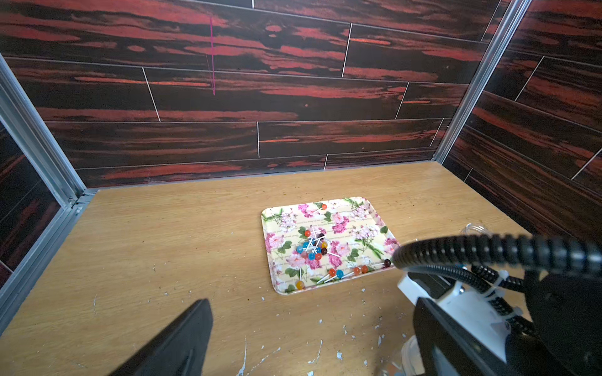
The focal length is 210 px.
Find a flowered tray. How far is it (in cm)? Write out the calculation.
Position in the image: (358, 238)
Opposite edges: (267, 252), (392, 234)
Size in pixels = √((392 - 267)² + (252 - 234)²) = 126 px
Physical size ≈ 29.4 cm
Depth = focal length · physical size / size in pixels = 210 · 29.4 / 126 = 49.0 cm
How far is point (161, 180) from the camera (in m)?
0.564
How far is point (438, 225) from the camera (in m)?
0.564
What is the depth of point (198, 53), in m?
0.431
